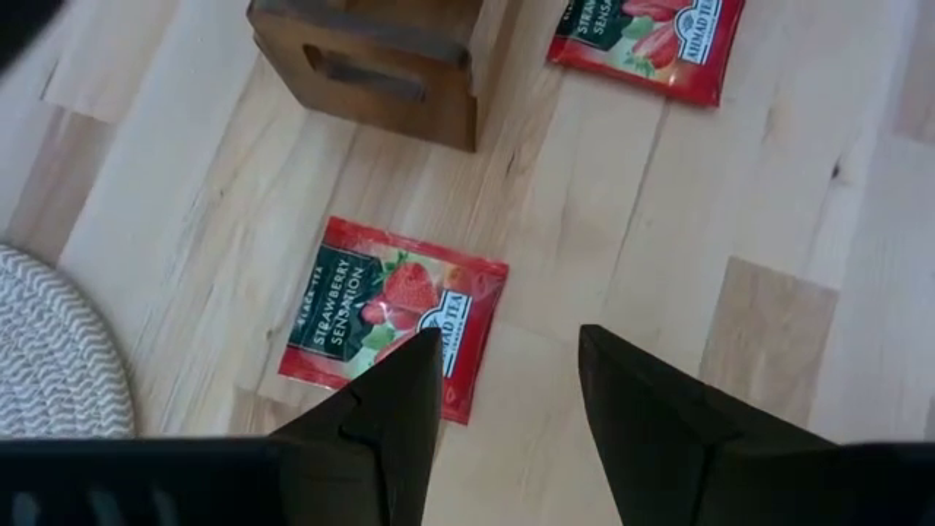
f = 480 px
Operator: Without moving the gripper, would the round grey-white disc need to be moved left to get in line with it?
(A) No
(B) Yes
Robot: A
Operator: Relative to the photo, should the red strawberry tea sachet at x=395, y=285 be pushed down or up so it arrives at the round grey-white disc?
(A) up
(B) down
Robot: B
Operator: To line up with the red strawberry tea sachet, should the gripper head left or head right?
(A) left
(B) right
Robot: A
